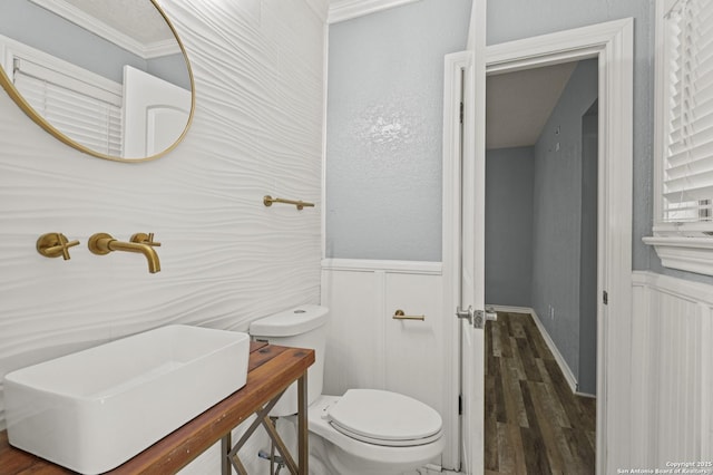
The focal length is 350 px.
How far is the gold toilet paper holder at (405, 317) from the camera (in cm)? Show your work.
Opposite edges: (393, 314), (425, 319)
Real span ≈ 16.2 cm
Span in the image = √((425 − 393)² + (319 − 314)²) = 32 px
Distance = focal length × real span / span in the image = 350 × 16.2 / 32 = 177.2 cm
